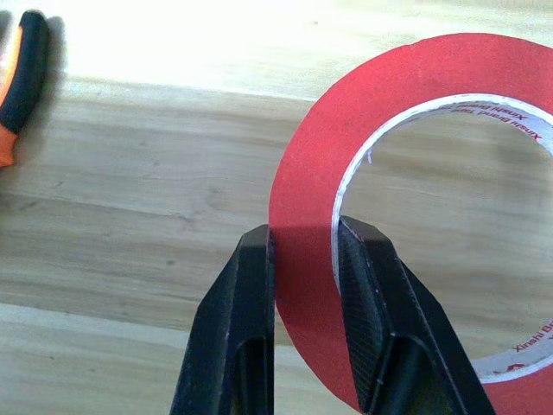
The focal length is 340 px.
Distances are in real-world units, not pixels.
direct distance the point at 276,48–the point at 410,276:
0.139 m
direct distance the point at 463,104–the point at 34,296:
0.200 m
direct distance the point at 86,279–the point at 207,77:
0.117 m
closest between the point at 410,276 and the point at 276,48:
the point at 410,276
